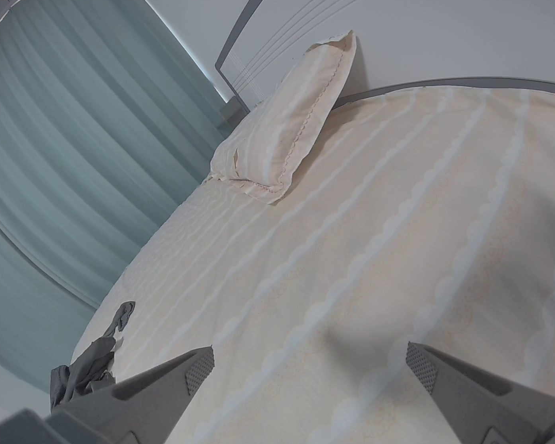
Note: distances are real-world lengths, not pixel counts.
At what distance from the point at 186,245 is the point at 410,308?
20.25 inches

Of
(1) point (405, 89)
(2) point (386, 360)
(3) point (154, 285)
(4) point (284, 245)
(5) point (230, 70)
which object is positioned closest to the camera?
(2) point (386, 360)

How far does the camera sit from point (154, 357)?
0.27m

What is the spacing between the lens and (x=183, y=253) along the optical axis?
488mm

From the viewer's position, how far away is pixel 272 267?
245 millimetres

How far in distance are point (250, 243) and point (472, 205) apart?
286mm

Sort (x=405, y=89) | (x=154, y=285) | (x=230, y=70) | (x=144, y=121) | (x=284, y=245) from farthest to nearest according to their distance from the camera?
(x=144, y=121)
(x=230, y=70)
(x=154, y=285)
(x=405, y=89)
(x=284, y=245)

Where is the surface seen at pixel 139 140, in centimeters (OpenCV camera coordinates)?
(-90.0, -54.0, 119.2)

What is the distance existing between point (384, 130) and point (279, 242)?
0.27 m

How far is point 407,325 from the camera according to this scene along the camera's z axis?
0.371ft

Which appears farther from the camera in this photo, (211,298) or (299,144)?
(299,144)

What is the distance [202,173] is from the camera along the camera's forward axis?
146.7cm

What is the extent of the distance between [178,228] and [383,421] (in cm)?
76.4

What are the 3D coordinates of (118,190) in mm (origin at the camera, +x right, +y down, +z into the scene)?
(-1050, -230, 1196)

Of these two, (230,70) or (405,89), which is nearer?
(405,89)

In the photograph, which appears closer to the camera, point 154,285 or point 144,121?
point 154,285

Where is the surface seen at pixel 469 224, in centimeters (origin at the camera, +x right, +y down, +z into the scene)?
(16.3, -0.3, 13.1)

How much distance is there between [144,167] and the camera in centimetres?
124.8

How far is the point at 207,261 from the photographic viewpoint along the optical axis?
370 mm

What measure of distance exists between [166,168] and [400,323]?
153.7cm

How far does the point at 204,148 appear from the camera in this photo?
1439 millimetres

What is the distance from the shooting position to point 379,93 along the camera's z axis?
429mm

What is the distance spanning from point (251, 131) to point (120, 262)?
57.07 inches
